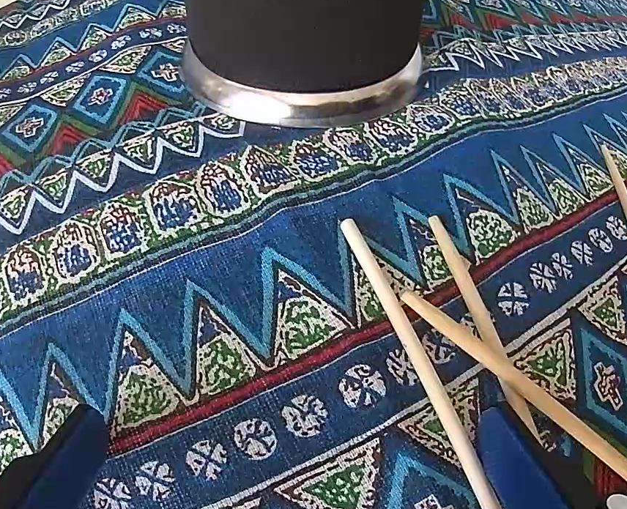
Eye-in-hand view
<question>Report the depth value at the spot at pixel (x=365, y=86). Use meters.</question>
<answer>It's 0.175m away.</answer>
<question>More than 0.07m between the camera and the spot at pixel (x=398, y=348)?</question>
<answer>yes</answer>
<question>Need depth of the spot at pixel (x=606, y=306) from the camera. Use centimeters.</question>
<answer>Approximately 13.4cm.</answer>
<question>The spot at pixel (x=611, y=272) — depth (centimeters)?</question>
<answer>About 14.3cm.</answer>
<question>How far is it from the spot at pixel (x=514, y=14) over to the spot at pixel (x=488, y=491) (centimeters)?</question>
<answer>Looks like 28.2cm.</answer>
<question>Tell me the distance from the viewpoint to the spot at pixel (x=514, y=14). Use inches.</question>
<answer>9.8in, roughly.</answer>
